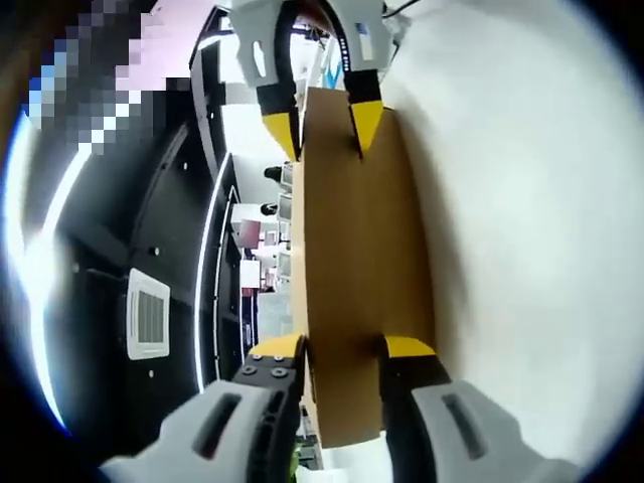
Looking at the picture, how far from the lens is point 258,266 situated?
3317mm

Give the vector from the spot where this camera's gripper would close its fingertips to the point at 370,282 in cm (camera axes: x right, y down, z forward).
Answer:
(2.4, -2.7, 0.2)

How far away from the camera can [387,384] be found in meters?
0.070

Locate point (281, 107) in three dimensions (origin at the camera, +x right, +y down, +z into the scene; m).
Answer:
(-0.034, -0.086, 0.110)

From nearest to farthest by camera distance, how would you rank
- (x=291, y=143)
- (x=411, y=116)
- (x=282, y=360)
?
(x=282, y=360)
(x=291, y=143)
(x=411, y=116)

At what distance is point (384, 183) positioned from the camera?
0.153 meters

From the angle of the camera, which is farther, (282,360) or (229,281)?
(229,281)

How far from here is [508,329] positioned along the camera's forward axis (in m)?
0.077

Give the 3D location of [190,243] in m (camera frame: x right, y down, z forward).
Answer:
(-2.631, -0.021, 3.199)

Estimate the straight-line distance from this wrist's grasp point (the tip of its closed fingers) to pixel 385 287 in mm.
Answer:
41

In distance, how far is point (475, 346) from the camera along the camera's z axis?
0.098m

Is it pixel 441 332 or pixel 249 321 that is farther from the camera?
pixel 249 321

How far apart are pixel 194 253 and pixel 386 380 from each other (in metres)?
4.235

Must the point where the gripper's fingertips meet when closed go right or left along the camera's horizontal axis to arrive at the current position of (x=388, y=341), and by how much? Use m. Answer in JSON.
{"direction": "right", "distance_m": 0.030}

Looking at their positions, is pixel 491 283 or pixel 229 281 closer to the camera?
pixel 491 283

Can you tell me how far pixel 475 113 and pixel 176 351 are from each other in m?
3.819

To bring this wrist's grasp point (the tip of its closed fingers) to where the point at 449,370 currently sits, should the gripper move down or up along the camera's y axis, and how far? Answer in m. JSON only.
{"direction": "down", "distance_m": 0.038}

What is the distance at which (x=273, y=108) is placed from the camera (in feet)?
0.359

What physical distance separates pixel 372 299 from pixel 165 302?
3.094 metres

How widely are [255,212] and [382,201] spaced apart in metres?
6.162

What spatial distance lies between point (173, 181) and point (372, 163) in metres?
3.670

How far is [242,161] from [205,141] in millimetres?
1477

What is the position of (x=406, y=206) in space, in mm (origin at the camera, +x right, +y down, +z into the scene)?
(54, -29, 156)

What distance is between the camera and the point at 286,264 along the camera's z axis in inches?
99.08

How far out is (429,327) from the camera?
13.4 centimetres

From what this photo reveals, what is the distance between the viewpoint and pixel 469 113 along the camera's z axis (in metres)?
0.099

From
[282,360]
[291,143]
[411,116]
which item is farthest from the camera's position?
[411,116]
